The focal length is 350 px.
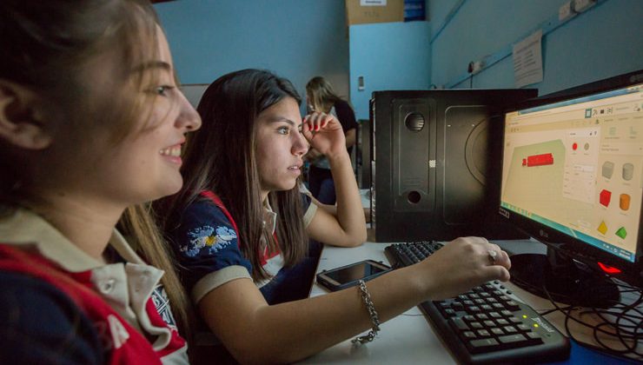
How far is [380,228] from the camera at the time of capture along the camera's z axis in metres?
1.00

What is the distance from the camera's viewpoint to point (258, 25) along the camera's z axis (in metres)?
3.50

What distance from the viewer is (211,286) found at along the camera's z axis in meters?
0.58

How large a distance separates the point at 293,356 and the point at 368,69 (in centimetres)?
232

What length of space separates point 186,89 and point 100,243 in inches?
137

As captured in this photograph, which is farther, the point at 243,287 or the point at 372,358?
the point at 243,287

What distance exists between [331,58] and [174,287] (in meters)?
3.19

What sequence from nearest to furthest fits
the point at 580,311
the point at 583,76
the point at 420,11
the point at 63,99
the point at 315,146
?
the point at 63,99, the point at 580,311, the point at 583,76, the point at 315,146, the point at 420,11

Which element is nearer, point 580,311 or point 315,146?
point 580,311

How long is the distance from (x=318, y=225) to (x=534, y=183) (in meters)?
0.59

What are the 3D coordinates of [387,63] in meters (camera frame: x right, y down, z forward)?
(0.46, -0.83, 2.48)

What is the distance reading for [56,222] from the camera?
429 mm

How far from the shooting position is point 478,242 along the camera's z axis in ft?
1.80

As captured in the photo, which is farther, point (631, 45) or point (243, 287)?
point (631, 45)

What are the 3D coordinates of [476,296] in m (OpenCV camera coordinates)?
(0.24, 0.18, 0.56)

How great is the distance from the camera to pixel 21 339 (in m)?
0.30

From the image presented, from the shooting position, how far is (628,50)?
722 millimetres

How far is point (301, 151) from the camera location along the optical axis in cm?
94

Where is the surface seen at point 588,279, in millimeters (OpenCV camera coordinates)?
(493, 179, 652)

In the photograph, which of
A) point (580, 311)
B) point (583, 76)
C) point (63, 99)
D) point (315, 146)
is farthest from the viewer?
point (315, 146)

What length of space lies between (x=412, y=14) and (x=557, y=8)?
5.95 feet

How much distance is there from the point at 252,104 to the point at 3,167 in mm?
521

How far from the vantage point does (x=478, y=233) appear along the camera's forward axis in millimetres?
982
